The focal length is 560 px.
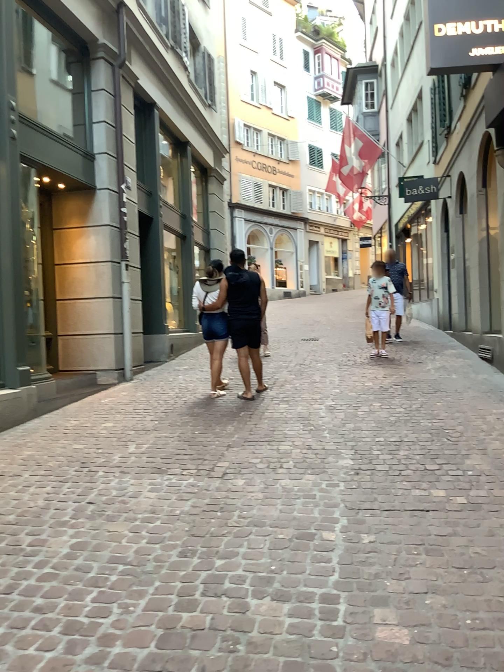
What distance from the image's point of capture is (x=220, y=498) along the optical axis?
3336 mm

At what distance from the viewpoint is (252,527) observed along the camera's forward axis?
2.92 meters

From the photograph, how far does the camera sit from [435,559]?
249 cm

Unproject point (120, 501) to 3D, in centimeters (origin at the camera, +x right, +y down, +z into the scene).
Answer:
(-78, 104, 336)

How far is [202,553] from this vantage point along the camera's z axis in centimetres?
266

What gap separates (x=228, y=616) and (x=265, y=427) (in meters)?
2.74

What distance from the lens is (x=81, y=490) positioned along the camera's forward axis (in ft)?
11.7

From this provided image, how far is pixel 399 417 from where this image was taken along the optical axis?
16.1ft

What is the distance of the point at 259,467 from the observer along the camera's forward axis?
3.88 m

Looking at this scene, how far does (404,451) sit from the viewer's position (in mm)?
4023

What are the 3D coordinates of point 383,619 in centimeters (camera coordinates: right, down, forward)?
(49, 108, 208)

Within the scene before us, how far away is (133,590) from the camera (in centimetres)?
238

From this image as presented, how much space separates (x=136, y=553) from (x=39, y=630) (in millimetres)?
615

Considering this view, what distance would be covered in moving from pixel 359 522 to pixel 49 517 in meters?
1.73

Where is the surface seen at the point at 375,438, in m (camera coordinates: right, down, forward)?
(0.98, 0.86, 4.39)

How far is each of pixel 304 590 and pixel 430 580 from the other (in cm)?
53
